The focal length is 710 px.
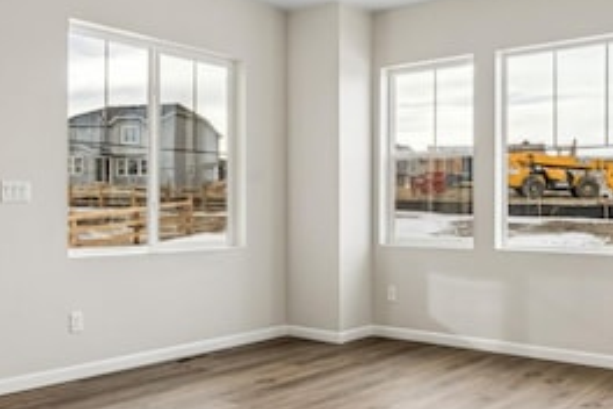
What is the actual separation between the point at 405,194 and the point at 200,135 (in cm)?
181

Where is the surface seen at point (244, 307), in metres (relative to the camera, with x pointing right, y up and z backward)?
(-0.49, -0.86, -5.90)

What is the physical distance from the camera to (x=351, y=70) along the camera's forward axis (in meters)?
6.04

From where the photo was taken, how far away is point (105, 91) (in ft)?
16.7

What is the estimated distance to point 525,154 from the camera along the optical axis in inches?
213

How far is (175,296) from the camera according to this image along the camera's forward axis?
5.37m

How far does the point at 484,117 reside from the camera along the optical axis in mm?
5538

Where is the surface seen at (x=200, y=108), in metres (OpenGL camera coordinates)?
(-0.82, 0.76, -5.74)

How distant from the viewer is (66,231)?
4.71 m

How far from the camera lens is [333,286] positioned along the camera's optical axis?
5.93 m

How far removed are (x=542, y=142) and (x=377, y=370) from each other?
84.0 inches

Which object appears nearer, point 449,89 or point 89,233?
point 89,233

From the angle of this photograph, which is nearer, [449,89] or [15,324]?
[15,324]

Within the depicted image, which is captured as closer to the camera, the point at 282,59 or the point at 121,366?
the point at 121,366

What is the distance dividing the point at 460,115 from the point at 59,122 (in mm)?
3056

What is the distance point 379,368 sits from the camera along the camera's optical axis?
496 cm

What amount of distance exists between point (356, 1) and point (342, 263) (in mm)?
2192

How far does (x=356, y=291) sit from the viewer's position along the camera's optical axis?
239 inches

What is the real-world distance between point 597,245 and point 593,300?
0.41 meters

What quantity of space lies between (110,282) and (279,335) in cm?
175

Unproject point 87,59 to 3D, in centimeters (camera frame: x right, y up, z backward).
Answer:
(-148, 99, -499)
